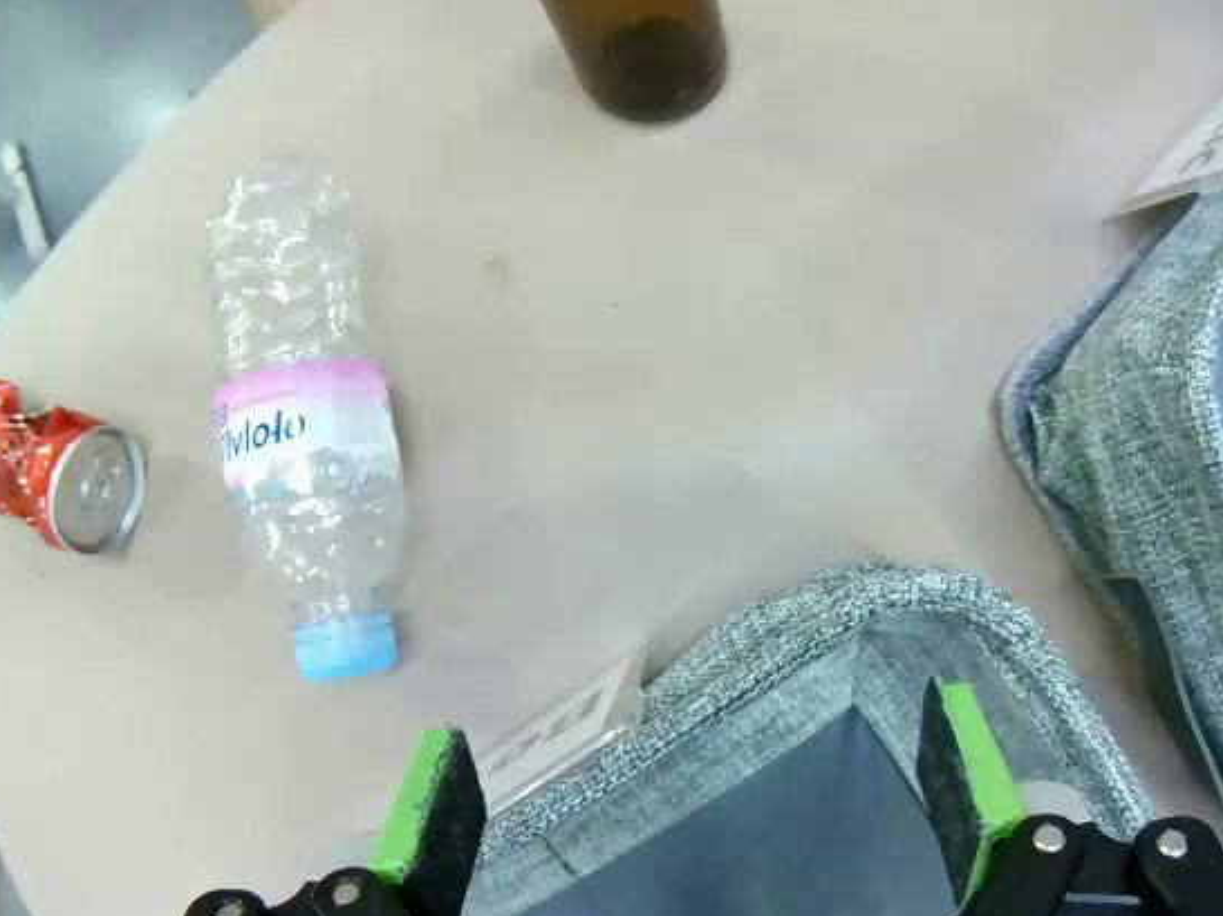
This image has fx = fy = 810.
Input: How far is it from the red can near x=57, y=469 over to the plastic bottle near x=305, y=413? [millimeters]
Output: Roughly 119mm.
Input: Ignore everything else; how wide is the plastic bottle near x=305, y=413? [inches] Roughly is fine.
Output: Roughly 2in.
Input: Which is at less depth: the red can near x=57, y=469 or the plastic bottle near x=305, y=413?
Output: The plastic bottle.
